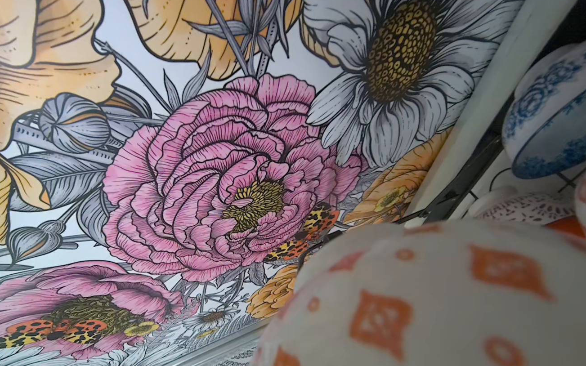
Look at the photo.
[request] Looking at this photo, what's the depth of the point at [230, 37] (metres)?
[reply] 0.244 m.
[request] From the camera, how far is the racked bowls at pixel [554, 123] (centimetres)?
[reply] 24.8 cm.
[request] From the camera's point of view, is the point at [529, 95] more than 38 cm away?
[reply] No.
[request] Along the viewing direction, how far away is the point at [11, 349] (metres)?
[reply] 0.377 m.
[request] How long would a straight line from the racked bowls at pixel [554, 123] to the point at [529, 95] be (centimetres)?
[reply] 2.8 cm.
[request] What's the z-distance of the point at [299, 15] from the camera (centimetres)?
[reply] 26.1 cm.
